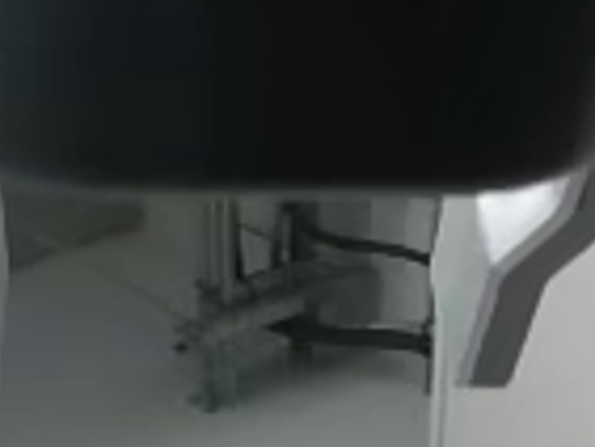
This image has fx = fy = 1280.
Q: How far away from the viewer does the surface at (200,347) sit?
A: 2.07 meters.
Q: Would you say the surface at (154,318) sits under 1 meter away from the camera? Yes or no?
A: No.
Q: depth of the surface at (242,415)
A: 2.14 meters.
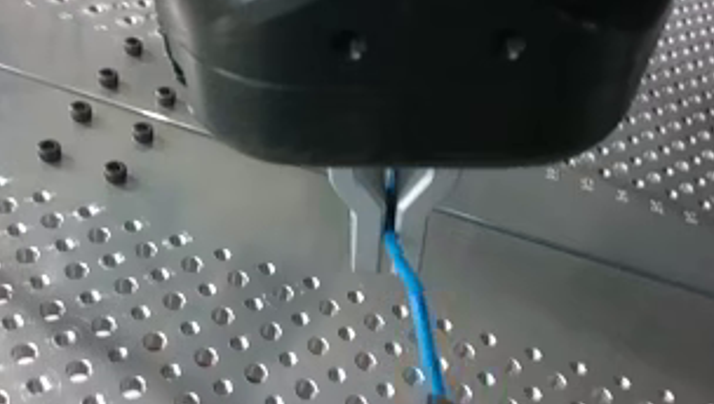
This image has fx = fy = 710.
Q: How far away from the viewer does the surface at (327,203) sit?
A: 0.34 meters.
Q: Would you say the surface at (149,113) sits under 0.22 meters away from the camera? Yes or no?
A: No.
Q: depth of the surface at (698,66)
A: 0.53 meters.
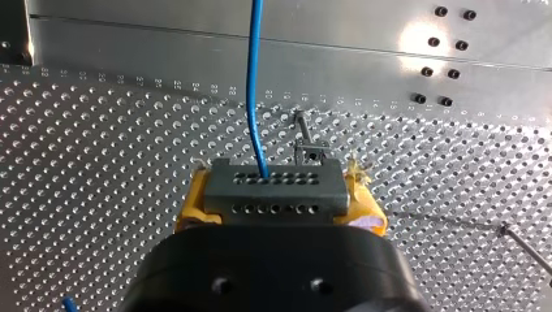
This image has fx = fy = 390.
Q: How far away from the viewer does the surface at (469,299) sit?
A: 0.54 meters.
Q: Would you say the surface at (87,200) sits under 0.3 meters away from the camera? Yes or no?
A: No.
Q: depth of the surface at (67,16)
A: 0.40 meters.
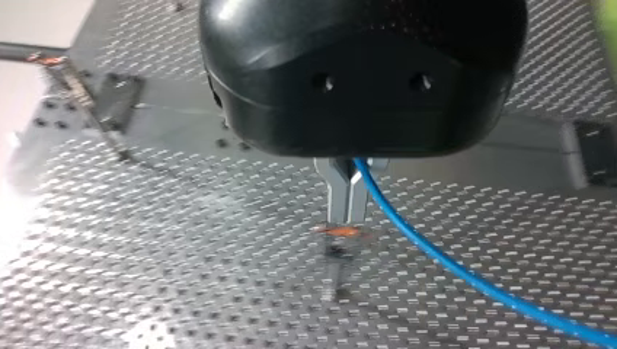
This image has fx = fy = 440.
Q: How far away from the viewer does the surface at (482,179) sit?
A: 0.54 meters.
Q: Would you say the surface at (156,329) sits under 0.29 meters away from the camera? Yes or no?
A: No.
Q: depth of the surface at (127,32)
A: 0.67 meters.
